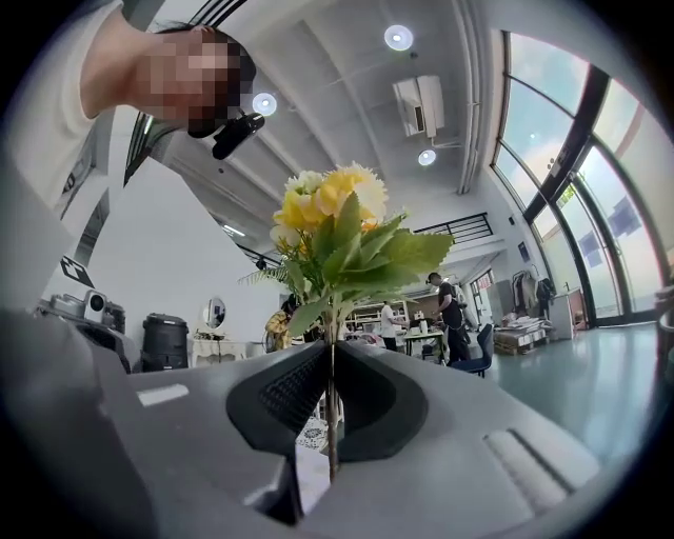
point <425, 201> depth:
15.8 feet
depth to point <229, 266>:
9.6 feet
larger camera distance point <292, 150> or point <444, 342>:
point <292, 150>
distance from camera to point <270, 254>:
27.5 feet
